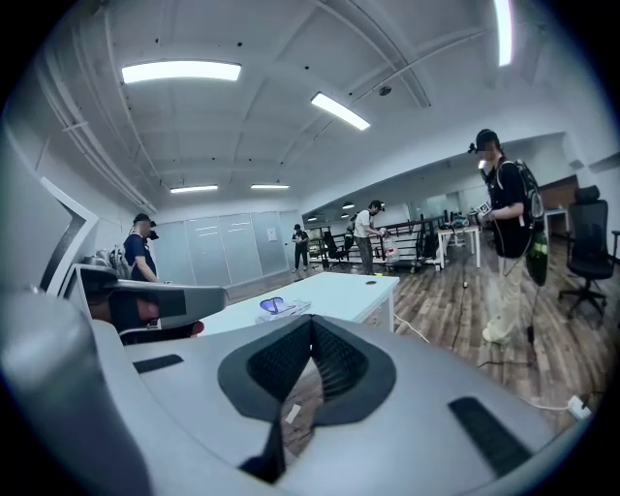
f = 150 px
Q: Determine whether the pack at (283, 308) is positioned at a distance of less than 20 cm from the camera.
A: No.
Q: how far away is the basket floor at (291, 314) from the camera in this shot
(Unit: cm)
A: This photo doesn't show any basket floor.
